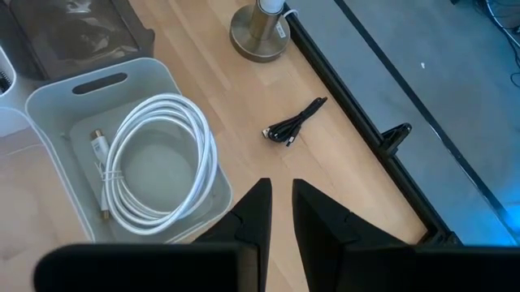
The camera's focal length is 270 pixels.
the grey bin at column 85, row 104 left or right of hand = Left.
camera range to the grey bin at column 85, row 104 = 30.3 cm.
